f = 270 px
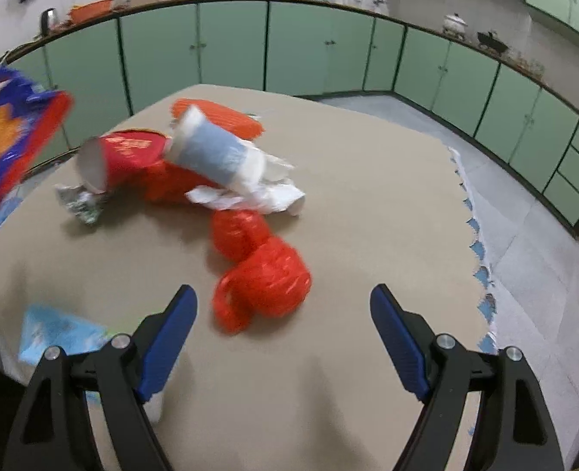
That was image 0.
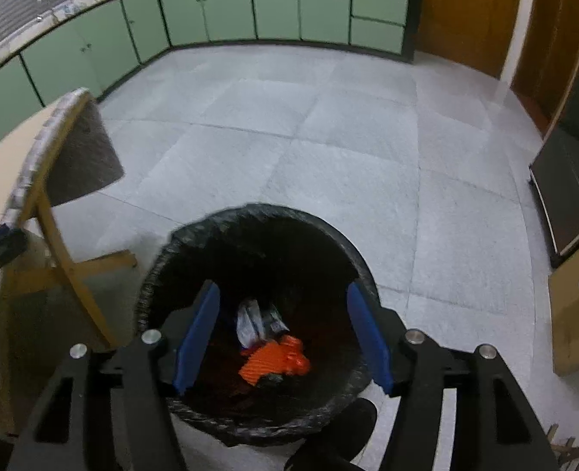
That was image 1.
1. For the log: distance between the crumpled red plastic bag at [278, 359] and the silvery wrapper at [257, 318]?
3 in
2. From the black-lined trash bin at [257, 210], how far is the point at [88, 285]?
27 in
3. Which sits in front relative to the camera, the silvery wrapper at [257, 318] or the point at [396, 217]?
the silvery wrapper at [257, 318]
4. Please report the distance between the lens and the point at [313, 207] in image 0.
10 in
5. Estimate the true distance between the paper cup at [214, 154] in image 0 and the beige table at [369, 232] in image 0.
6 in
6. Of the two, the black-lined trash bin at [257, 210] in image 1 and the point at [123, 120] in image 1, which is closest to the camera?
the black-lined trash bin at [257, 210] in image 1
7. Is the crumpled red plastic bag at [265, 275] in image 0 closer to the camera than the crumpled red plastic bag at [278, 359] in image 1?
yes
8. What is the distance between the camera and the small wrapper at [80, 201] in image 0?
7 in
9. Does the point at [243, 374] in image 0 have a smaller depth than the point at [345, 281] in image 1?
yes
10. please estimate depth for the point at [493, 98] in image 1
47 in
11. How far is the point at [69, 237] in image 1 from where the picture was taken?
30 in
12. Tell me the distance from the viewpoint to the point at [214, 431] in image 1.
9 in
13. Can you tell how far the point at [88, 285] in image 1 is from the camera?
26 in
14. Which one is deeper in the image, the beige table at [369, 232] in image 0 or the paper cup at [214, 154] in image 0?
the beige table
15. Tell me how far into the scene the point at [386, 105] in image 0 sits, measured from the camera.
75 in
